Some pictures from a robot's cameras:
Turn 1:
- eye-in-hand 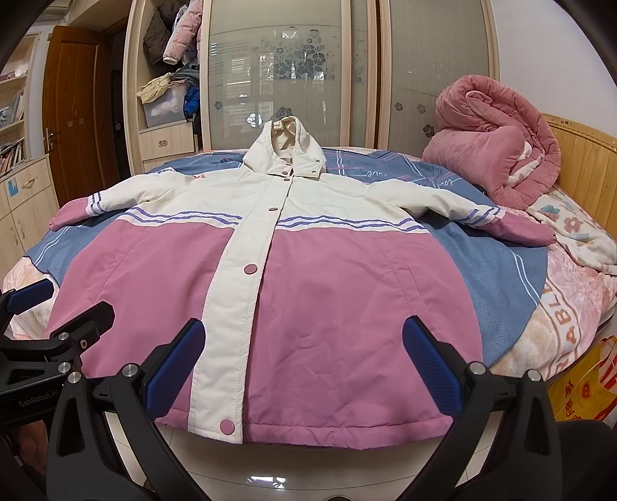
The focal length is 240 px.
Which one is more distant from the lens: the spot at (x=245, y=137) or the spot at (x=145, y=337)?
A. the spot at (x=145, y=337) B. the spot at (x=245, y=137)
B. the spot at (x=245, y=137)
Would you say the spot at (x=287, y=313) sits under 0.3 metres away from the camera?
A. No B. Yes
B. Yes
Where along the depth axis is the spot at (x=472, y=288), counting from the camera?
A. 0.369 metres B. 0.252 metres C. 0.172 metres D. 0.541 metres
B. 0.252 metres
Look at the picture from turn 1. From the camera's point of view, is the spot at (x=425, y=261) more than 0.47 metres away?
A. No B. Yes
A. No
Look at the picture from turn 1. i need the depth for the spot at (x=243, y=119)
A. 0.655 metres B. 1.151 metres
B. 1.151 metres
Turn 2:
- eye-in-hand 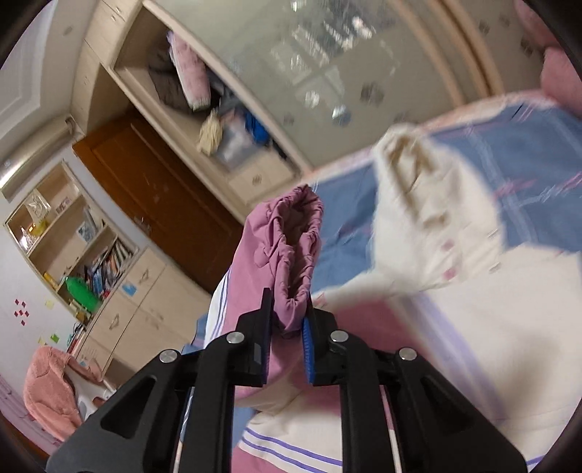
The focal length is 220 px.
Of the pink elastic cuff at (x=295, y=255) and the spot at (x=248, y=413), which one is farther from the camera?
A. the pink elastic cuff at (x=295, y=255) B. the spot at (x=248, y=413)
B. the spot at (x=248, y=413)
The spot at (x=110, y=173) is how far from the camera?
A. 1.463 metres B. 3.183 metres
A. 1.463 metres
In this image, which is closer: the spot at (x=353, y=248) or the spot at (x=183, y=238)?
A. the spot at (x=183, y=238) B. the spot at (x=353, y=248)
B. the spot at (x=353, y=248)
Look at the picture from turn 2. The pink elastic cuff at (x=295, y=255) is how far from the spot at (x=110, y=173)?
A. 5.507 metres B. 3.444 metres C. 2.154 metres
C. 2.154 metres
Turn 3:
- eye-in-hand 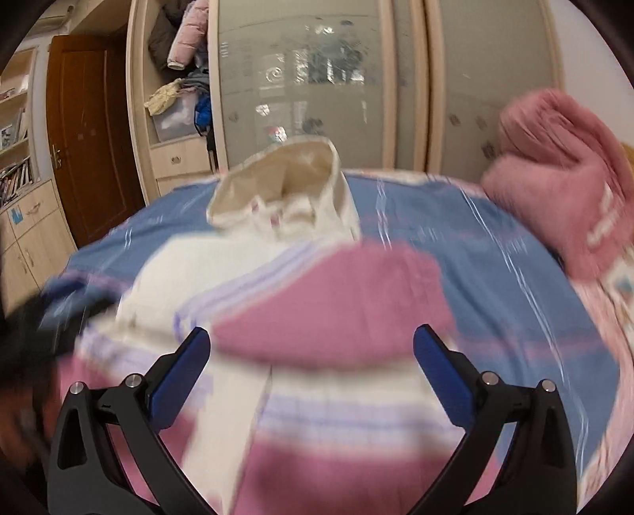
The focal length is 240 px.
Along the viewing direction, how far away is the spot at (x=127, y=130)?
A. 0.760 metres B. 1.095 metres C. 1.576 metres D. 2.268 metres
C. 1.576 metres
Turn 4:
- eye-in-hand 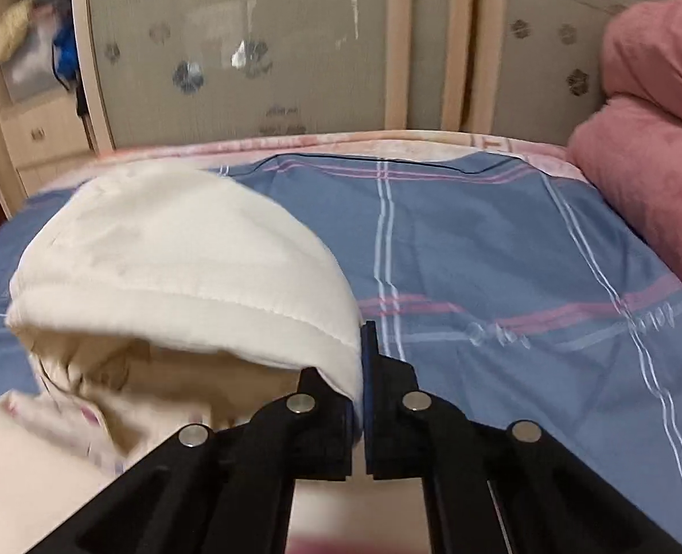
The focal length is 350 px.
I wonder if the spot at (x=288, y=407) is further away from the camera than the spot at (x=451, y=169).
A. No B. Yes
A. No
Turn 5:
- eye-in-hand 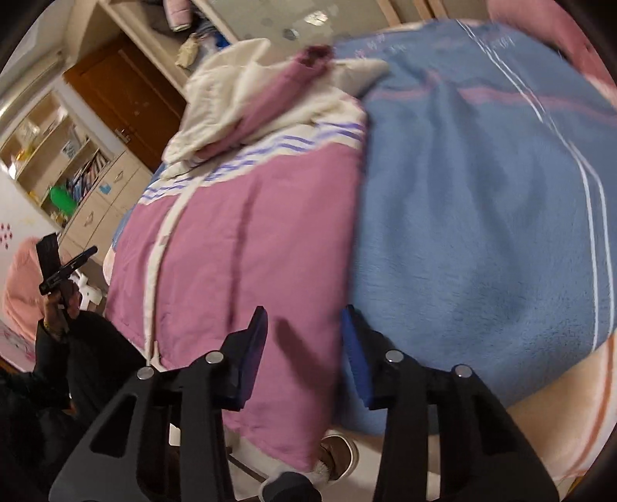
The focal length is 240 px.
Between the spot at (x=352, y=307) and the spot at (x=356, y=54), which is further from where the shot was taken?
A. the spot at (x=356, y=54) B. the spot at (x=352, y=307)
A. the spot at (x=356, y=54)
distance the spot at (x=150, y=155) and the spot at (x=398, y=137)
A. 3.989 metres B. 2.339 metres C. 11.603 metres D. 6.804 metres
B. 2.339 metres
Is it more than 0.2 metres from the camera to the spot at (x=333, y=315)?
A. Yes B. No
B. No
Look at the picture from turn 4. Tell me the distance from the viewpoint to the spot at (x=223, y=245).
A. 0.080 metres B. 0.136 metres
B. 0.136 metres
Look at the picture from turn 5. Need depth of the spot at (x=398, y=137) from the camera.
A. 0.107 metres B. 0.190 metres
B. 0.190 metres
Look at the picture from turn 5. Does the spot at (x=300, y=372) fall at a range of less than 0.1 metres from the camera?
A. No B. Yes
A. No
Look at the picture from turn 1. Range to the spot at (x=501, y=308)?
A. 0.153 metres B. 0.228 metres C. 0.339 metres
B. 0.228 metres
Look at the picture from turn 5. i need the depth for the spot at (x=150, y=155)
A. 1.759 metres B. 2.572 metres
A. 1.759 metres
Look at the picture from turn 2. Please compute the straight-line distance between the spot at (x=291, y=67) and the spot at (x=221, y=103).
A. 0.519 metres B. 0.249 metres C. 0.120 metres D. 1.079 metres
A. 0.519 metres
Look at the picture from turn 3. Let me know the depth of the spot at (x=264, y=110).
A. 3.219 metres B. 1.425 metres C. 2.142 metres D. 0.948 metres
D. 0.948 metres
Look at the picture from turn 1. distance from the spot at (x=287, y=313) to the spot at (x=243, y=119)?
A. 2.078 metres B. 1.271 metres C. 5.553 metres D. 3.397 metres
B. 1.271 metres
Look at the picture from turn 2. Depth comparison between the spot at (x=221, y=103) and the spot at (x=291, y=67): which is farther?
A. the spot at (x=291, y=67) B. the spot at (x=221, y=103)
B. the spot at (x=221, y=103)
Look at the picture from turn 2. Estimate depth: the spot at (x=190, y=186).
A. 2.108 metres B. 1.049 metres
A. 2.108 metres
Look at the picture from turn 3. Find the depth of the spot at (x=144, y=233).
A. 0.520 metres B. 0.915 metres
A. 0.520 metres
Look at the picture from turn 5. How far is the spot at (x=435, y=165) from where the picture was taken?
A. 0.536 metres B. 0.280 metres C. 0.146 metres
C. 0.146 metres
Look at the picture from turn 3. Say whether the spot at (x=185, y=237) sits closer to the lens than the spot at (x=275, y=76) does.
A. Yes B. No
A. Yes
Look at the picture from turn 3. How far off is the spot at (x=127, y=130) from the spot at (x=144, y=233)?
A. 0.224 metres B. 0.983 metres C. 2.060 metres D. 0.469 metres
C. 2.060 metres
